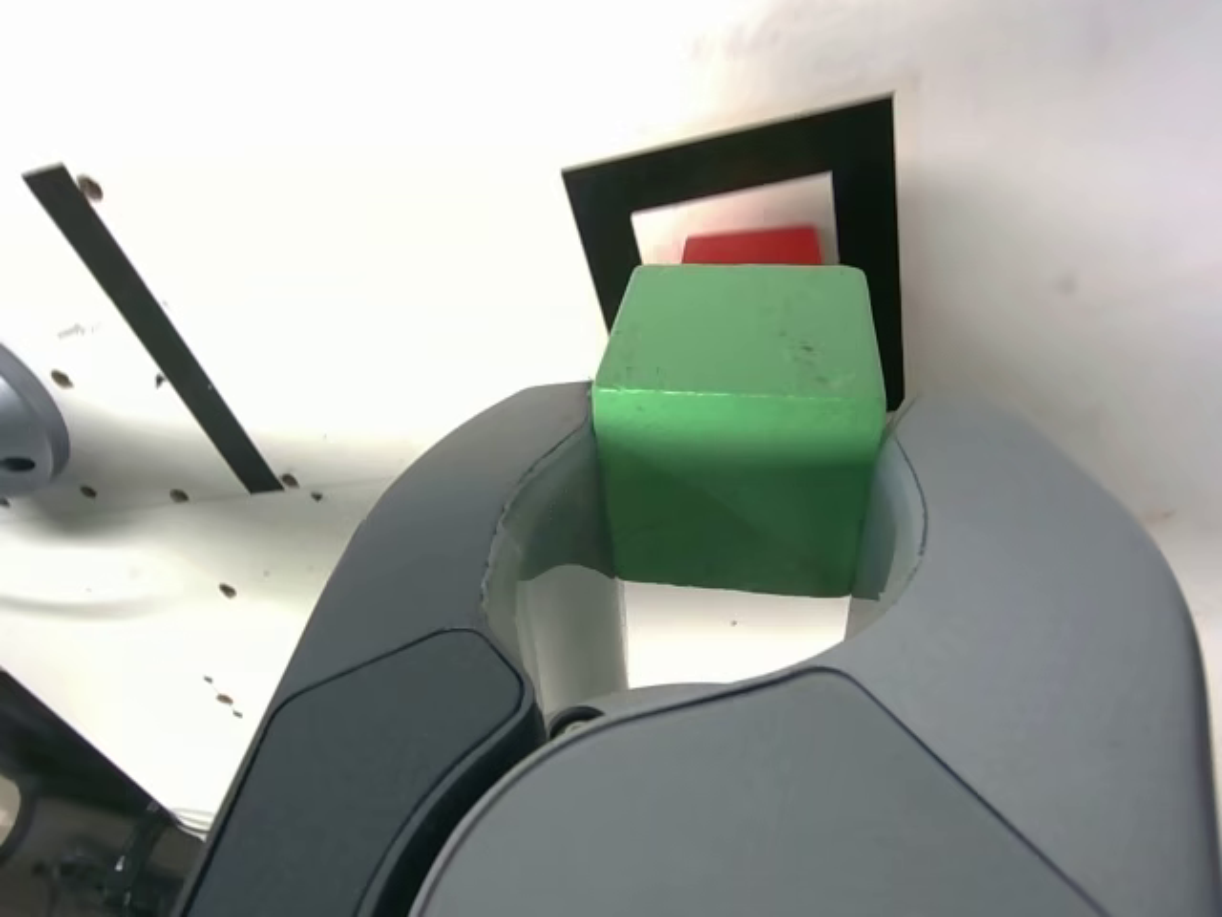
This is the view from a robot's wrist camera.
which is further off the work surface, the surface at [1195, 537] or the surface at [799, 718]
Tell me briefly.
The one that's higher is the surface at [799, 718].
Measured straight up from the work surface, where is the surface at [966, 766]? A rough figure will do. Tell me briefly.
The surface at [966, 766] is 0.20 meters above the work surface.
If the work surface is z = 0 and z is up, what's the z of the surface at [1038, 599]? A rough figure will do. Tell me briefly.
Measured up from the work surface, the surface at [1038, 599] is at 0.18 meters.
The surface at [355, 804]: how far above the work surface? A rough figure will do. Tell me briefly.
Relative to the work surface, the height of the surface at [355, 804] is 0.20 meters.
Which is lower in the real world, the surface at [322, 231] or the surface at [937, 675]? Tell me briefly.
The one that's lower is the surface at [322, 231].
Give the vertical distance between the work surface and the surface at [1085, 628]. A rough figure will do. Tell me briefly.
The surface at [1085, 628] is 0.18 meters above the work surface.
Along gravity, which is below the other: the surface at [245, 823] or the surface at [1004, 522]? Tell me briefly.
The one that's lower is the surface at [1004, 522].
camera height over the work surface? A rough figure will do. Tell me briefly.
The camera is 0.23 meters above the work surface.
